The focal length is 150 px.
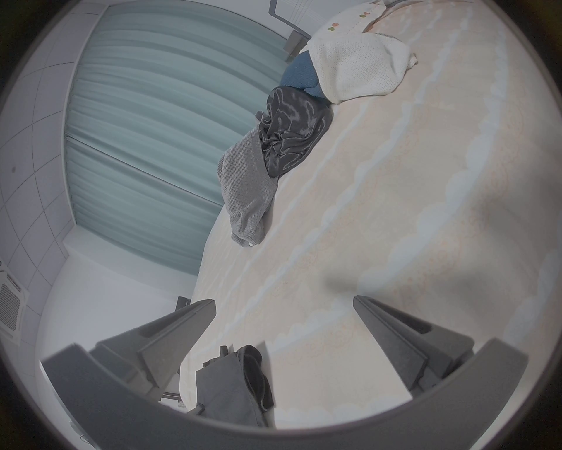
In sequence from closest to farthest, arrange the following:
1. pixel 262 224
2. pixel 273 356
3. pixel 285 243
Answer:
pixel 273 356
pixel 285 243
pixel 262 224

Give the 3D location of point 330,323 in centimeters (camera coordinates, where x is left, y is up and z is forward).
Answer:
(-3.8, -7.5, 10.1)

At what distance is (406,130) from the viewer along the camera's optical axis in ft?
0.307

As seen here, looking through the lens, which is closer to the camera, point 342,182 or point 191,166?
point 342,182

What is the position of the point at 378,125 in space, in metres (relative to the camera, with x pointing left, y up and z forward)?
(-0.102, 0.103, 0.123)

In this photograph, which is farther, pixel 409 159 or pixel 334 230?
pixel 334 230

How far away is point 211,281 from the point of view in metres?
0.539

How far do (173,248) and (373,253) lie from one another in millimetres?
2474

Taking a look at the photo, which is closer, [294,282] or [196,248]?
[294,282]

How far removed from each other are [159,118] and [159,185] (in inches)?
26.85

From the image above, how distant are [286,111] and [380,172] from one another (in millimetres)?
211

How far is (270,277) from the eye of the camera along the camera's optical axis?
19.8cm

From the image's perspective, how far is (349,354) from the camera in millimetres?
77

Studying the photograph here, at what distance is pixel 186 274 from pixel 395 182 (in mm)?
2944

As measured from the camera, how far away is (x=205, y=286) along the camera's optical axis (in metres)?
0.639

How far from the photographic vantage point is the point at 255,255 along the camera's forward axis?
267 millimetres

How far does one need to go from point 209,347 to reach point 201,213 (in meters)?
1.564

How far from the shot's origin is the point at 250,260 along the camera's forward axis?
27.7 centimetres

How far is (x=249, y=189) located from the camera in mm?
281

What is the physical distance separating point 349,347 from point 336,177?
6.12 inches

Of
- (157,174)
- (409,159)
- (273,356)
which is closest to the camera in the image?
(409,159)

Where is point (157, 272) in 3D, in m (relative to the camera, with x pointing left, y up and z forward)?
(2.022, -0.768, 2.011)

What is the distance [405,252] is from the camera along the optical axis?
76 millimetres
